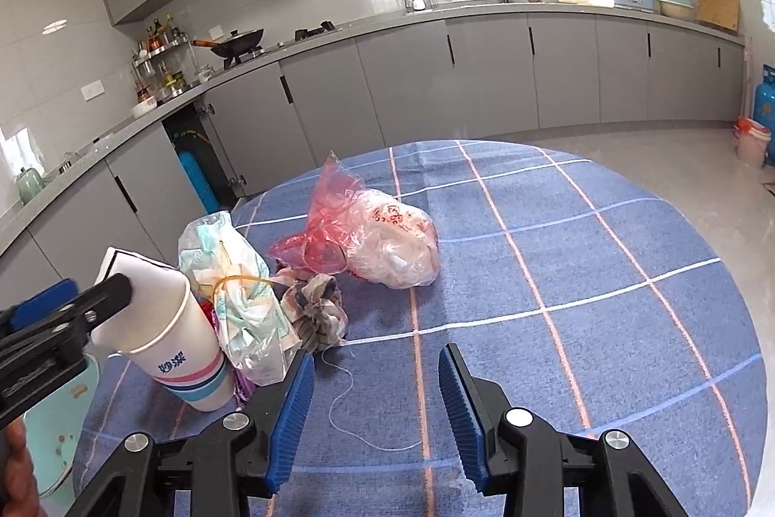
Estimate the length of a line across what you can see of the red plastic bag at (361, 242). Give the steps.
Actual span ≈ 9.5 cm
Edges: (309, 209), (425, 284)
Span in pixels = √((425 − 309)² + (284 − 209)²) = 138 px
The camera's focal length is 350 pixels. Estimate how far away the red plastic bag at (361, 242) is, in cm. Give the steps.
Distance = focal length × actual span ÷ span in pixels = 350 × 9.5 ÷ 138 = 24.1 cm
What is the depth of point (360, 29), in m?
1.289
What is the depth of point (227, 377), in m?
0.216
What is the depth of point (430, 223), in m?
0.241
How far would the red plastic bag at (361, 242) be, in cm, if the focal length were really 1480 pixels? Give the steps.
Distance = focal length × actual span ÷ span in pixels = 1480 × 9.5 ÷ 138 = 101.9 cm
